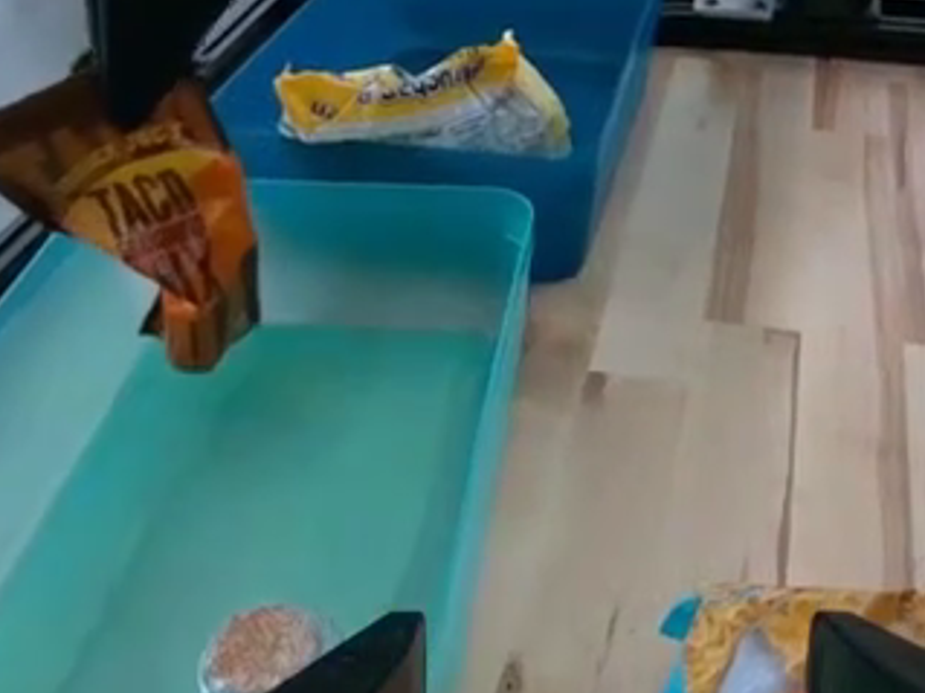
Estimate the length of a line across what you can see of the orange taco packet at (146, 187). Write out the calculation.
True span ≈ 9.8 cm
Endpoints: (47, 90), (256, 295)
Span in the image = √((256 − 47)² + (295 − 90)²) = 293 px
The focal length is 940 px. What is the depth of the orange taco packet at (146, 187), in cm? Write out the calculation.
Distance = focal length × true span ÷ span in the image = 940 × 9.8 ÷ 293 = 31.4 cm
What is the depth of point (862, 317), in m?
0.42
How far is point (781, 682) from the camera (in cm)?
24.1
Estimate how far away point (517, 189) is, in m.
0.40
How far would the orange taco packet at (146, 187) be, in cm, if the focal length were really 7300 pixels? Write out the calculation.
Distance = focal length × true span ÷ span in the image = 7300 × 9.8 ÷ 293 = 244.2 cm
